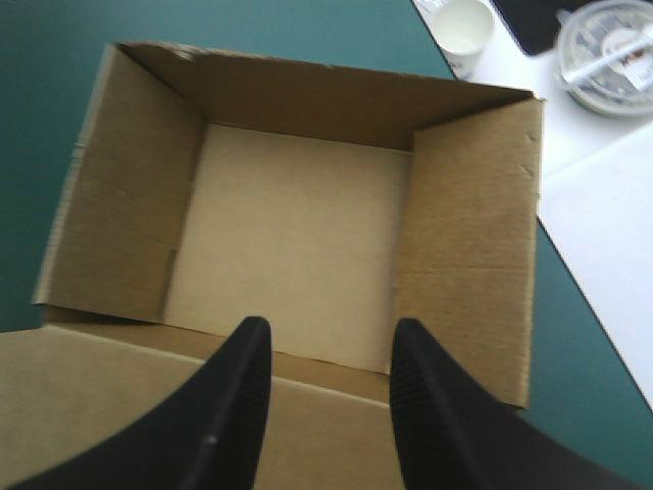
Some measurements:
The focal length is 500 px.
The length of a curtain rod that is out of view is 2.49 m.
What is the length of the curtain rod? 2.49 m
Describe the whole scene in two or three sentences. An open, empty cardboard box sits on a dark teal surface, with two dark gripper fingers reaching in from the bottom of the view. At the upper right there is a white area with a small white cup and a round, clear-looking item. A black object is partly visible at the top edge.
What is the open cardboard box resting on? A dark teal surface
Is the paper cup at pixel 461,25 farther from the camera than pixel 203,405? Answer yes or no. Yes.
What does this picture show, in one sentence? It shows a view from above of an empty brown box with its top open, seen past the two dark fingers of a gripper.
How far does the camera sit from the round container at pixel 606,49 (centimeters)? 46.5cm.
